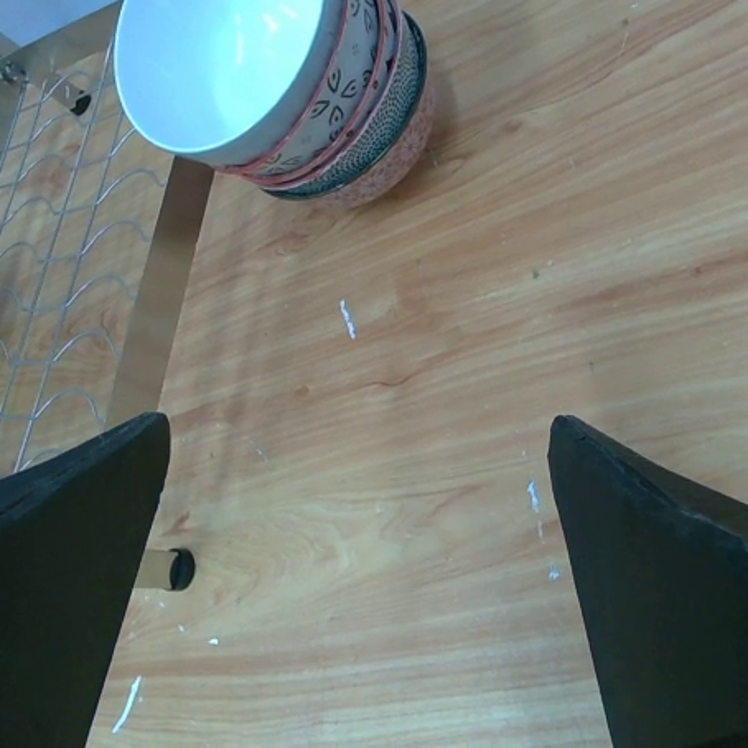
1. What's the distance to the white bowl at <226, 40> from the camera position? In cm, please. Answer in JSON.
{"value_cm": 32.3}
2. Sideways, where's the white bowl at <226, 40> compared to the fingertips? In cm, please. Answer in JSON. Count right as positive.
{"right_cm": -7.4}
